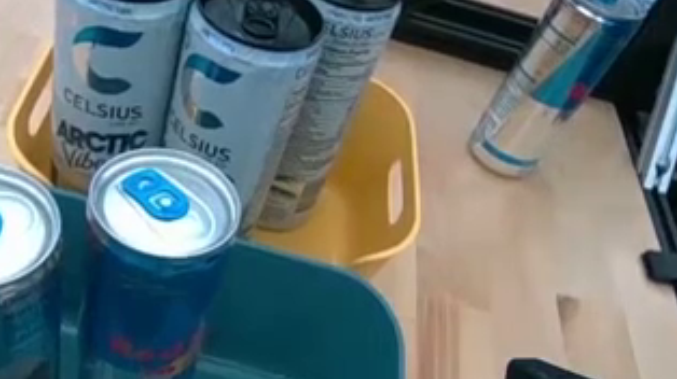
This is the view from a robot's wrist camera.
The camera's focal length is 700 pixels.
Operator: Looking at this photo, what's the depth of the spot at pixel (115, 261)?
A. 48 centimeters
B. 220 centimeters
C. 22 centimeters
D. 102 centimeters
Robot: C
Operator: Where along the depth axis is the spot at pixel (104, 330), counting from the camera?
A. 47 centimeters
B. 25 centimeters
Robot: B
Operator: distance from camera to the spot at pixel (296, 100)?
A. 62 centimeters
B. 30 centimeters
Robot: B
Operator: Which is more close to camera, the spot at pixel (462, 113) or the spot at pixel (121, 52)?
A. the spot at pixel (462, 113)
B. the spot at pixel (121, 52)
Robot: B
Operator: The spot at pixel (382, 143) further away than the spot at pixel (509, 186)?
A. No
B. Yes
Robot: A
